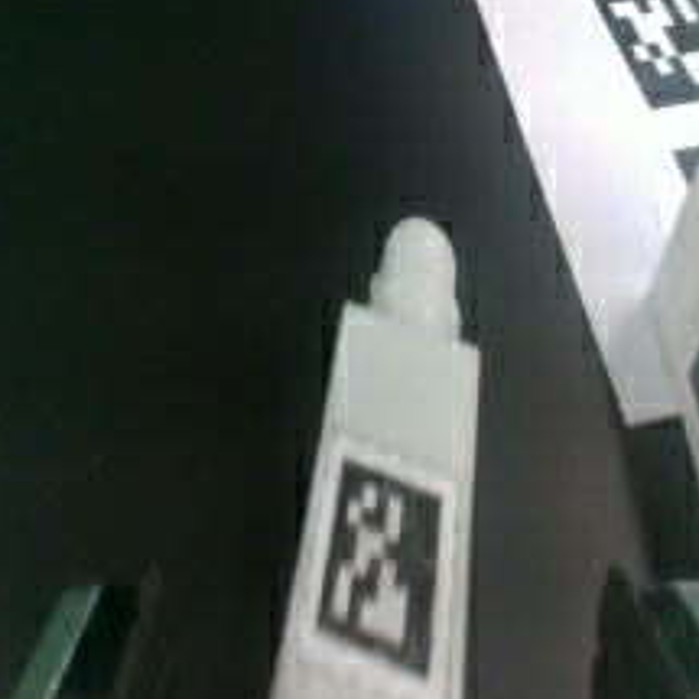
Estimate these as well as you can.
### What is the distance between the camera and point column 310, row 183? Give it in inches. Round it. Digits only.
7

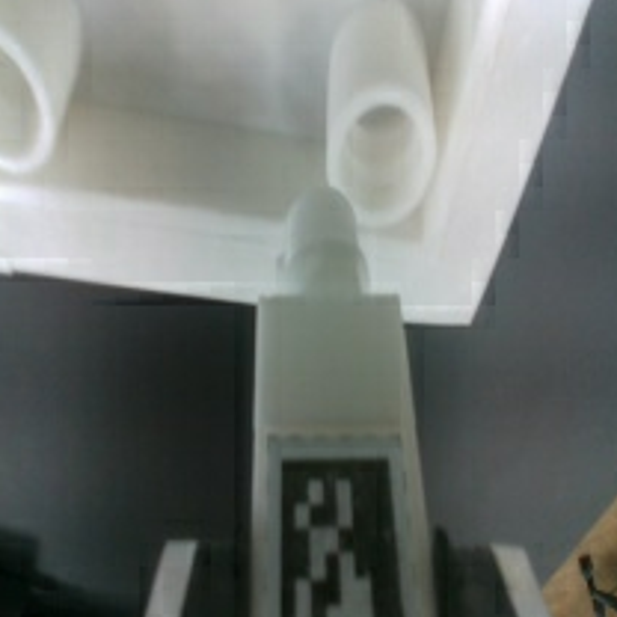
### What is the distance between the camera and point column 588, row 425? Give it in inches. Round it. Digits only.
10

